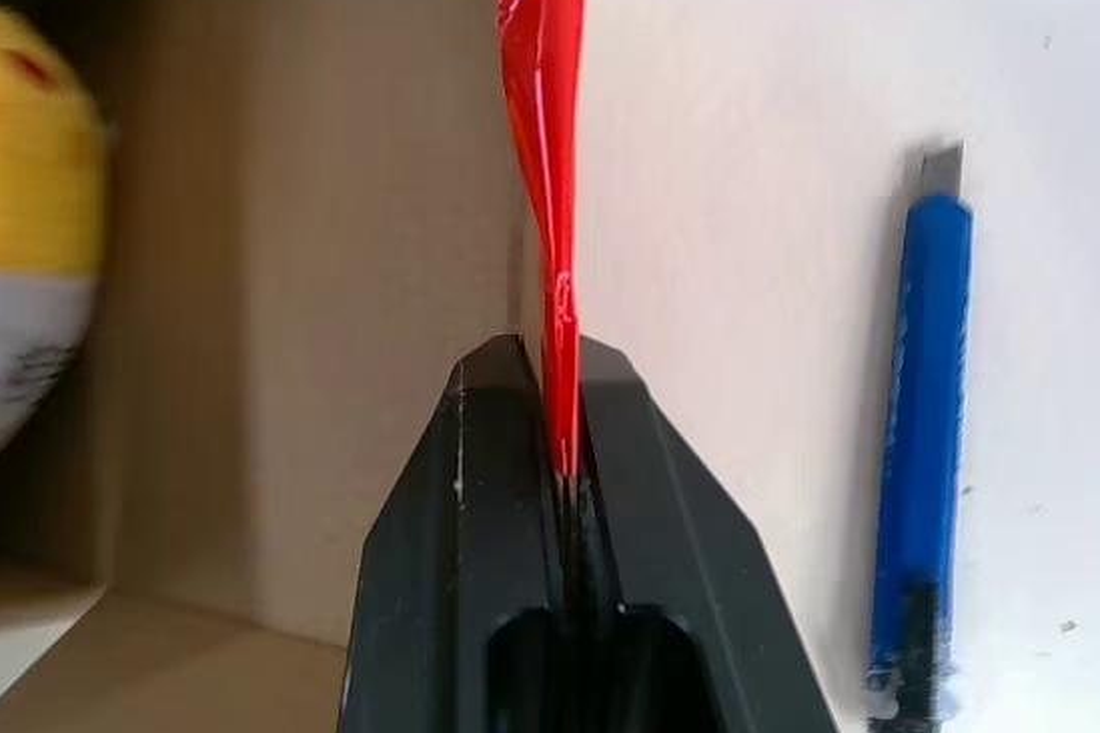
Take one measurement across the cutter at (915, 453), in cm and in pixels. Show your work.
Actual size ≈ 1.5 cm
Edge pixels: (883, 451), (959, 456)
Size in pixels = √((959 − 883)² + (456 − 451)²) = 76 px
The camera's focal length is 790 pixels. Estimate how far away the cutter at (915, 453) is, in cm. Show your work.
Depth = focal length × actual size / size in pixels = 790 × 1.5 / 76 = 15.6 cm
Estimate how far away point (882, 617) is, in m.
0.16
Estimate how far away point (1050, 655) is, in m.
0.16
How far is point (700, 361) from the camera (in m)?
0.17
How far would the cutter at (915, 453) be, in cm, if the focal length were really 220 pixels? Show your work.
Depth = focal length × actual size / size in pixels = 220 × 1.5 / 76 = 4.3 cm
